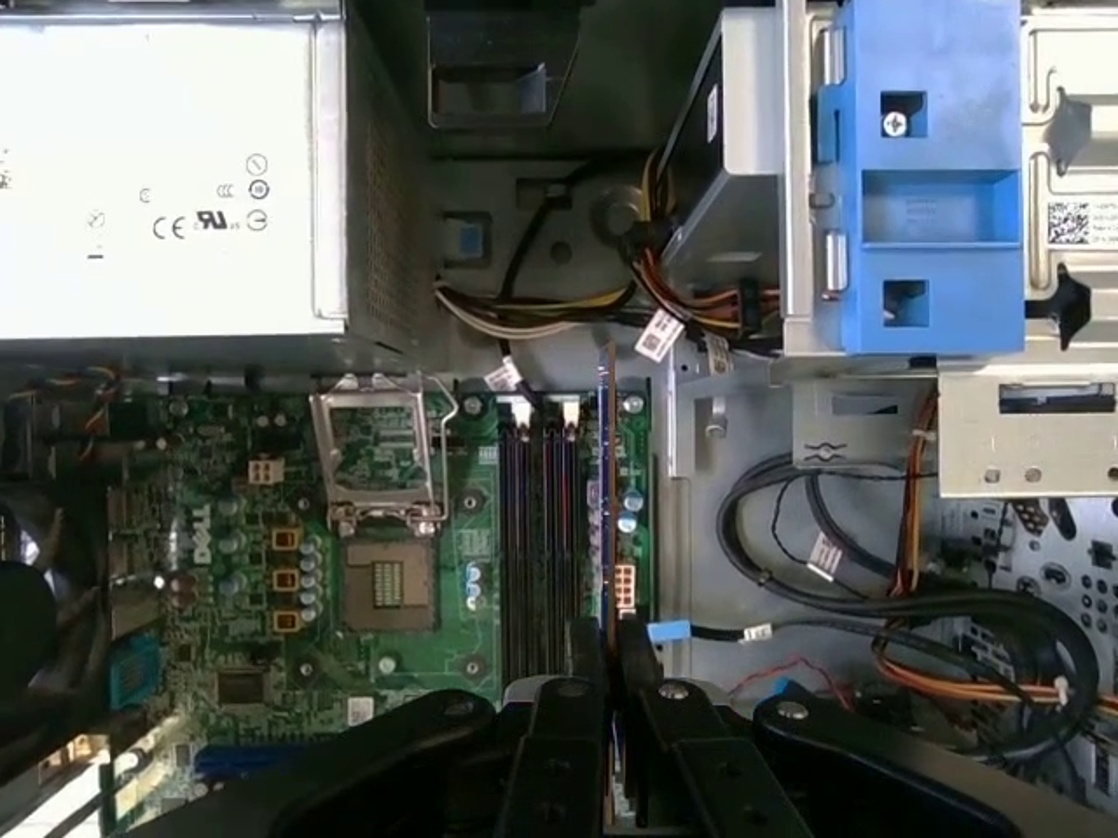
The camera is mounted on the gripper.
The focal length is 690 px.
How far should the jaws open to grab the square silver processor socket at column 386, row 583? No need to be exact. 4 centimeters
